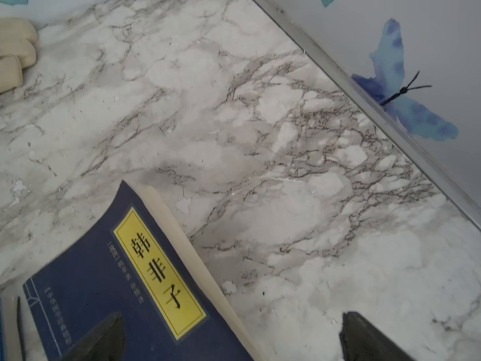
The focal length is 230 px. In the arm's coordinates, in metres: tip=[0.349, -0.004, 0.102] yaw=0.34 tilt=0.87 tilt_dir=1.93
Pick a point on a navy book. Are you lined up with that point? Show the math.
Navy book: pixel (147, 312)
Spot straight below the gripper: (229, 319)
Gap right in the picture ≈ -0.058 m
Gap up in the picture ≈ 0.002 m
Picture right, in the arm's axes = (cos(yaw), sin(yaw)) = (cos(0.34), sin(0.34)) = (0.943, 0.333)
Picture up, in the arm's axes = (-sin(yaw), cos(yaw)) = (-0.333, 0.943)
Move = gap right * picture right + gap up * picture up = -0.058 * (0.943, 0.333) + 0.002 * (-0.333, 0.943) = (-0.055, -0.017) m
Target = tip + move = (0.349, -0.004) + (-0.055, -0.017) = (0.294, -0.021) m
Distance to move = sqrt((-0.055)^2 + (-0.017)^2) = 0.058 m
Lined up (within 0.02 m)? 0.058 >= 0.02, so no
